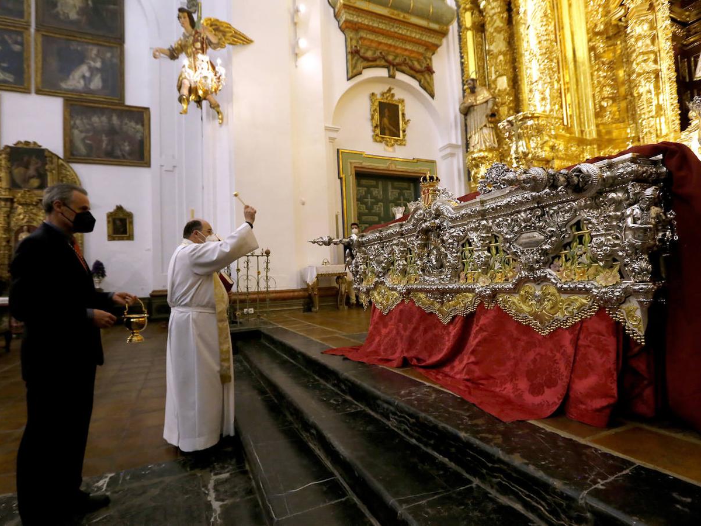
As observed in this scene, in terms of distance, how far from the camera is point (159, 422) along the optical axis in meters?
2.58

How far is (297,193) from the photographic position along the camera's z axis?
6897 mm

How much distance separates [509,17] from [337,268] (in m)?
6.39

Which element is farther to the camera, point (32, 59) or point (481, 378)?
point (32, 59)

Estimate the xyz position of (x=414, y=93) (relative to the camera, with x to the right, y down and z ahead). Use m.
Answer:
(1.52, -4.06, 8.65)

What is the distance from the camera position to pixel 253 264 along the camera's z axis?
6.50 meters

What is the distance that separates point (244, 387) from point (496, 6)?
8565 millimetres

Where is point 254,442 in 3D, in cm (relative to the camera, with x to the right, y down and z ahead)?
(-55, 101, 200)

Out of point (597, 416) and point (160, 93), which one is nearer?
point (597, 416)

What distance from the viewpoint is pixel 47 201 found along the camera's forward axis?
5.25 feet

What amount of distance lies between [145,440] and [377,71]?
8.19 metres

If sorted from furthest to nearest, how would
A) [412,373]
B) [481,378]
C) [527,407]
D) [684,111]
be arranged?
[684,111]
[412,373]
[481,378]
[527,407]

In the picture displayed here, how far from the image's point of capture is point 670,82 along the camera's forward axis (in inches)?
188

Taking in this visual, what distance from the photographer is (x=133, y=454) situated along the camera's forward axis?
2.11 metres

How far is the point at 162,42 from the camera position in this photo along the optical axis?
931 centimetres

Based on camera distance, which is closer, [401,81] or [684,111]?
[684,111]

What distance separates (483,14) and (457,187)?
381 centimetres

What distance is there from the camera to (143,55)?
9525 mm

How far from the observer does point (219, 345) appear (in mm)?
2313

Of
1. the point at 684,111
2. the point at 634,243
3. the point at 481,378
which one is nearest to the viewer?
the point at 634,243

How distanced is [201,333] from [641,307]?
7.18ft

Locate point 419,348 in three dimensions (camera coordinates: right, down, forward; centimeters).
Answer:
(48, 60, 255)

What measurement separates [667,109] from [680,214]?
484 cm
